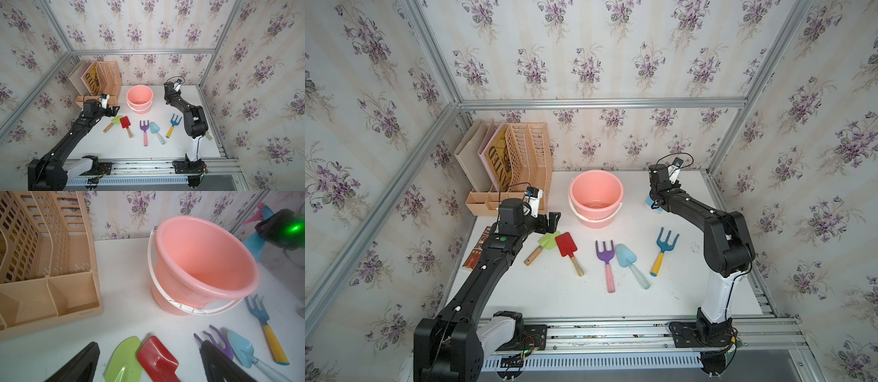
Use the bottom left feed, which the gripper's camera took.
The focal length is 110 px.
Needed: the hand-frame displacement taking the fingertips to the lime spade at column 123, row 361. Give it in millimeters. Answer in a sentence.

The three-part move needed to put the fingertips on the lime spade at column 123, row 361 is 60 mm left, 159 mm down and 78 mm forward.

